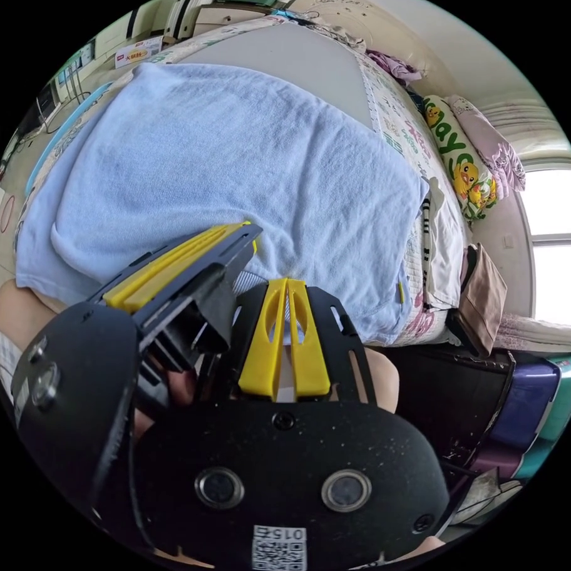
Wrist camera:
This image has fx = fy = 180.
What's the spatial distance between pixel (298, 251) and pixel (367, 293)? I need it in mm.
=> 180 mm.
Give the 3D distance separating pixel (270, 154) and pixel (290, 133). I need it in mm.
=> 60 mm.
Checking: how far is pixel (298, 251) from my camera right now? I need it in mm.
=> 267 mm.
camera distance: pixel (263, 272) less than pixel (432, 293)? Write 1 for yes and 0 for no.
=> 1
